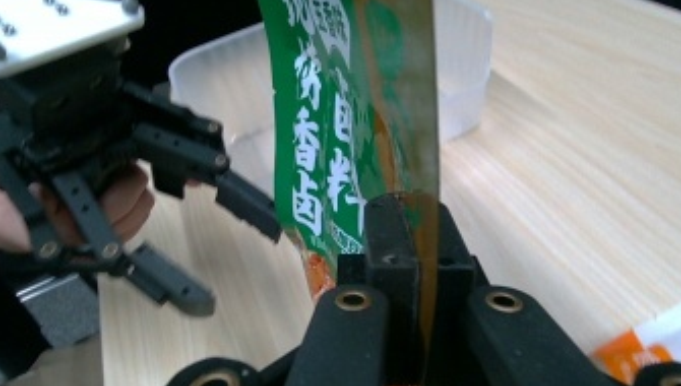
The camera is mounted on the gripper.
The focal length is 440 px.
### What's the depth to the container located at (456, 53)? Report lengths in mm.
381

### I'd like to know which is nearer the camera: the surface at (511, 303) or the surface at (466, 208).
surface at (511, 303)

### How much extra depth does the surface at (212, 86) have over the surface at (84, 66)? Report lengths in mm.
197

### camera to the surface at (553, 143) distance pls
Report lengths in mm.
348

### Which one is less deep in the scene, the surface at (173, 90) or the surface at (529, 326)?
surface at (529, 326)

